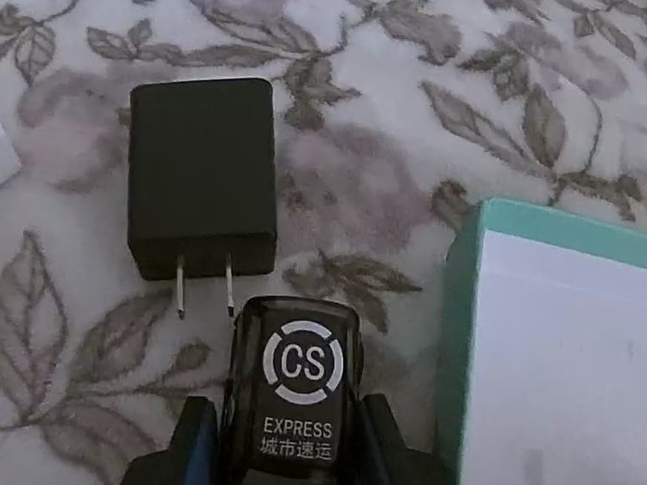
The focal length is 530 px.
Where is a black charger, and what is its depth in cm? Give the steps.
Location: (202, 176)
Edge pixels: (128, 198), (275, 195)
Span in the image = sqrt((275 - 128)**2 + (198 - 195)**2) = 147 px
True span ~ 3.7 cm
Distance from the camera = focal length * true span / span in the image = 530 * 3.7 / 147 = 13.3 cm
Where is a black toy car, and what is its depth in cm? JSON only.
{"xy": [292, 441], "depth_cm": 10.1}
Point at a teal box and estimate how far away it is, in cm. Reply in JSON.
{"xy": [467, 287], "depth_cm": 11.8}
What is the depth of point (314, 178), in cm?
16.3
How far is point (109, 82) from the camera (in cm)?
18.0
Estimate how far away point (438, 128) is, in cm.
17.5
